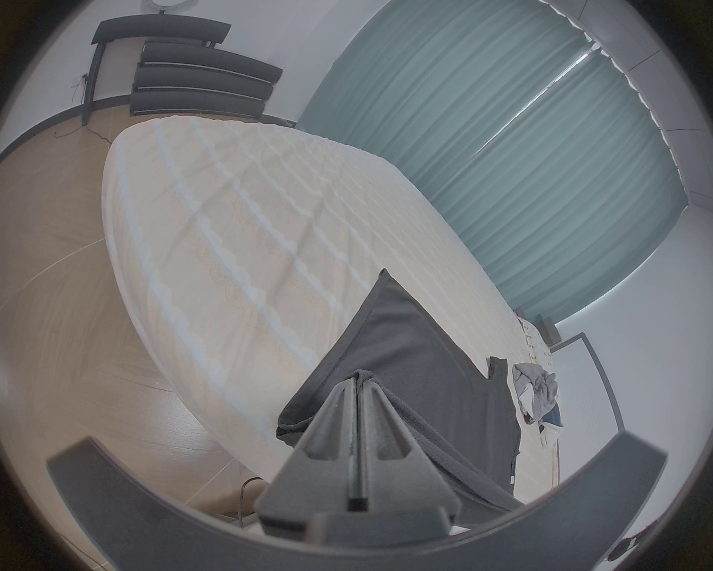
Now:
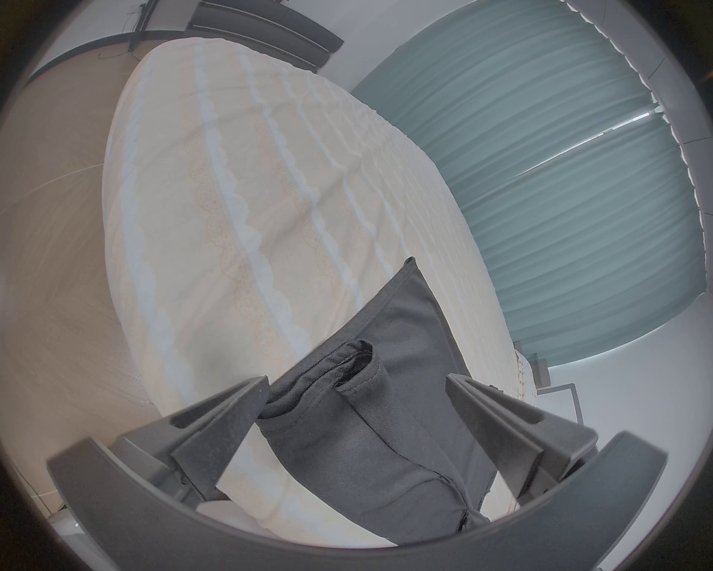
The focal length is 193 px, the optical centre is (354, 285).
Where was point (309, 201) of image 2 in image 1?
[290, 253]
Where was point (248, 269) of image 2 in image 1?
[262, 318]
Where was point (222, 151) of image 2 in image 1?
[216, 234]
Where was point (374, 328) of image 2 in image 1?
[363, 335]
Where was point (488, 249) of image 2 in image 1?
[466, 230]
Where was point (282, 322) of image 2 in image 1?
[294, 347]
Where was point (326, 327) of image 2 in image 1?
[326, 343]
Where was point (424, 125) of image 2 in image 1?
[377, 131]
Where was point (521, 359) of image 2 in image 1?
[526, 324]
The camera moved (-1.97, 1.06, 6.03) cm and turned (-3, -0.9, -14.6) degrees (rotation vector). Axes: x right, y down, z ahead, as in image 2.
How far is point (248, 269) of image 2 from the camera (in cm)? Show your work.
In image 1: (262, 318)
Lens distortion: too large to triangulate
Depth by eye ≈ 12.3 cm
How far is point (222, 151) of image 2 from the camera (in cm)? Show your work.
In image 1: (216, 234)
Lens distortion: too large to triangulate
Depth by eye ≈ 12.7 cm
